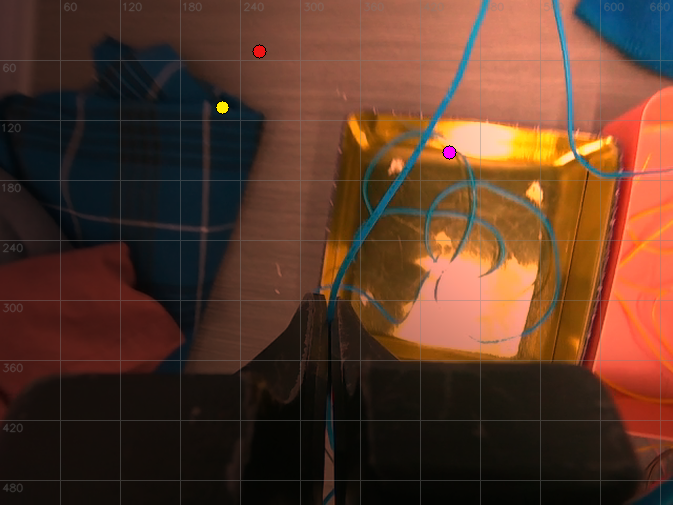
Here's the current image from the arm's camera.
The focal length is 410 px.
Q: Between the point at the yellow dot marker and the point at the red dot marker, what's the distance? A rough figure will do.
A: 0.07 meters
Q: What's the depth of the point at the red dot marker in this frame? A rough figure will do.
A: 0.33 meters
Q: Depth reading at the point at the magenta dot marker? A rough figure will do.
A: 0.30 meters
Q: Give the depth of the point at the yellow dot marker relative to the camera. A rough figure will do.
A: 0.29 meters
